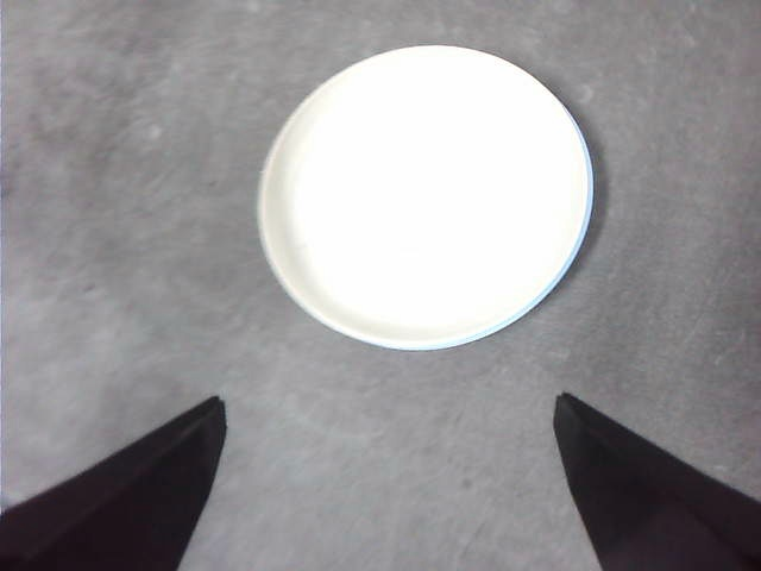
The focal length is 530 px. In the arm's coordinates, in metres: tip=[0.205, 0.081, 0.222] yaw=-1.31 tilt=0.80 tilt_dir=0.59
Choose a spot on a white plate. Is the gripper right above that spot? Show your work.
White plate: at (427, 194)
Going straight down, the gripper lands at: (500, 464)
Gap right in the picture ≈ -0.035 m
Gap up in the picture ≈ 0.171 m
Picture right, in the arm's axes = (cos(yaw), sin(yaw)) = (cos(-1.31), sin(-1.31)) = (0.258, -0.966)
Picture up, in the arm's axes = (-sin(yaw), cos(yaw)) = (0.966, 0.258)
Move = gap right × picture right + gap up × picture up = -0.035 × (0.258, -0.966) + 0.171 × (0.966, 0.258) = (0.156, 0.078) m
Goal = tip + move = (0.205, 0.081) + (0.156, 0.078) = (0.361, 0.159) m
Length of the move = √(0.156² + 0.078²) = 0.174 m
Lined up (within 0.02 m)? 0.174 ≥ 0.02, so no
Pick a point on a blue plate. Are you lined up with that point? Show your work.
Blue plate: at (583, 208)
Going straight down, the gripper lands at: (500, 464)
Gap right in the picture ≈ 0.059 m
Gap up in the picture ≈ 0.140 m
Picture right, in the arm's axes = (cos(yaw), sin(yaw)) = (cos(-1.31), sin(-1.31)) = (0.258, -0.966)
Picture up, in the arm's axes = (-sin(yaw), cos(yaw)) = (0.966, 0.258)
Move = gap right × picture right + gap up × picture up = 0.059 × (0.258, -0.966) + 0.140 × (0.966, 0.258) = (0.150, -0.021) m
Goal = tip + move = (0.205, 0.081) + (0.150, -0.021) = (0.355, 0.060) m
Length of the move = √(0.150² + (-0.021)²) = 0.151 m
Lined up (within 0.02 m)? 0.151 ≥ 0.02, so no
